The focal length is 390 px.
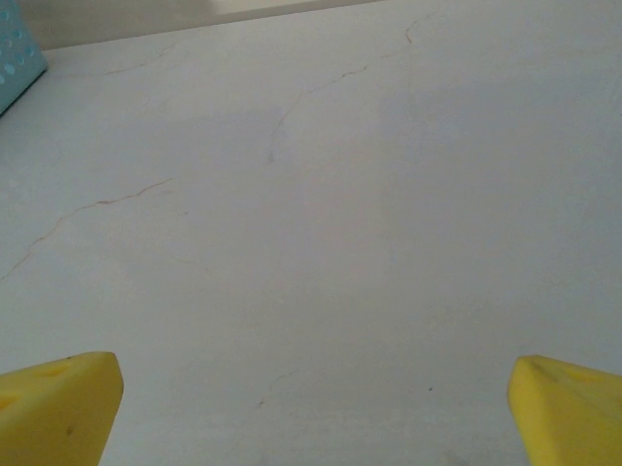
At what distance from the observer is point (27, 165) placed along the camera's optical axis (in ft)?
0.894

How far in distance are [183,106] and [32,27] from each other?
26.6 cm

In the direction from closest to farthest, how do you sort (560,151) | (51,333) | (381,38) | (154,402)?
1. (154,402)
2. (51,333)
3. (560,151)
4. (381,38)

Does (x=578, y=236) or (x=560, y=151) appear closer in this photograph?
(x=578, y=236)

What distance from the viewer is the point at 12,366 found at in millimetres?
178

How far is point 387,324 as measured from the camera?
6.49 inches

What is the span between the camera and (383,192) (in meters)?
0.210

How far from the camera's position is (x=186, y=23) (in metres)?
0.407

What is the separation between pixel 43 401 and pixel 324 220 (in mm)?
150

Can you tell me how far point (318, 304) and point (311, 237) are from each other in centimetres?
3.8

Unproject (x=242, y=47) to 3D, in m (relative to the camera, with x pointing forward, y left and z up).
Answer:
(0.335, 0.059, 0.160)

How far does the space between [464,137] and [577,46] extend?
125 millimetres

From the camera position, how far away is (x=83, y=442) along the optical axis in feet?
0.266

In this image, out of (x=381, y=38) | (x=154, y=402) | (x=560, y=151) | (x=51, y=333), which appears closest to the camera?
(x=154, y=402)

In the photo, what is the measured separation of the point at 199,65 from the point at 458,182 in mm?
238

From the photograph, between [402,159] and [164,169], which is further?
[164,169]

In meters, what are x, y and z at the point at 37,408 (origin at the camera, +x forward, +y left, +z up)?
(0.068, 0.048, -0.031)

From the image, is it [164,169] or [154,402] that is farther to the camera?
[164,169]

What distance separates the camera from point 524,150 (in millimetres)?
214

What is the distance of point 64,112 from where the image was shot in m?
0.309

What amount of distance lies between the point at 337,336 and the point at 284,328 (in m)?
0.024

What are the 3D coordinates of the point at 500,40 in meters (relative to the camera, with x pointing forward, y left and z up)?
(0.285, -0.138, 0.141)

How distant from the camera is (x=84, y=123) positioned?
0.973 feet
